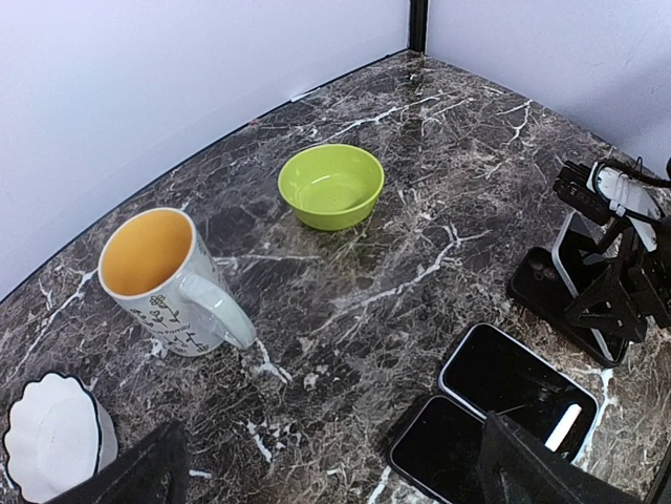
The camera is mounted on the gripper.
How far does the camera sit from the small white fluted dish at pixel [53, 436]? -> About 261 mm from the camera.
How far does the camera sit from the spot at [185, 167]? -> I'd estimate 497 mm.
I want to know how far the spot at [316, 26] is from the camera. -> 551 mm or so.
Report the point-to-point distance between the small white fluted dish at pixel [53, 436] and the spot at [554, 253]. -> About 510 mm, straight-line.
Between the spot at [364, 221] and the spot at [427, 132], how far is it? -> About 200 mm, straight-line.
distance camera the spot at [124, 373] -> 313 mm from the camera.
Distance from the spot at [356, 317] to the spot at [185, 167]? -> ~345 mm
Is the distance from the camera to the spot at [427, 132] smaller than the distance from the camera to the spot at [364, 221]? -> no
